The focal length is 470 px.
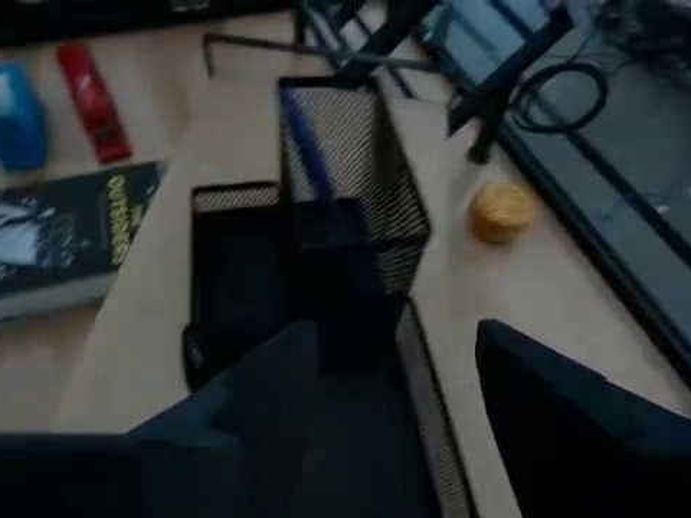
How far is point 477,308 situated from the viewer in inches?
17.90

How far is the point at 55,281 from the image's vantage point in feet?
1.30

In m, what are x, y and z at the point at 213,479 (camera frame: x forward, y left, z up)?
(0.048, 0.013, -0.023)

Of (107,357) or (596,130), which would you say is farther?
(596,130)

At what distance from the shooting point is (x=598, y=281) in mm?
482

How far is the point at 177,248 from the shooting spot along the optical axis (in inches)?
11.51

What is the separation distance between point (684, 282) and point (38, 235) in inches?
64.16

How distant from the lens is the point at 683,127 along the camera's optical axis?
5.904 ft

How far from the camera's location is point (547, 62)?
1967mm

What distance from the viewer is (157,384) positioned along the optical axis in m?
0.24

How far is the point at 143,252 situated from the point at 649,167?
1.86m

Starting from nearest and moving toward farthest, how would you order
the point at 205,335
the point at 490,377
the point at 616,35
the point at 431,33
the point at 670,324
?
the point at 490,377
the point at 205,335
the point at 670,324
the point at 431,33
the point at 616,35

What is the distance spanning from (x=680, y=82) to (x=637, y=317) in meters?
2.06

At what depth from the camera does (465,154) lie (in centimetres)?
57.7

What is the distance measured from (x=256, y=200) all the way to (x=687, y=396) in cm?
42.0

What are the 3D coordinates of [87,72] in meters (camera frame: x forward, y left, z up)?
(0.511, 0.282, 0.203)

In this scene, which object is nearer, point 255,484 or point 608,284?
point 255,484

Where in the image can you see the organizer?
(321, 216)
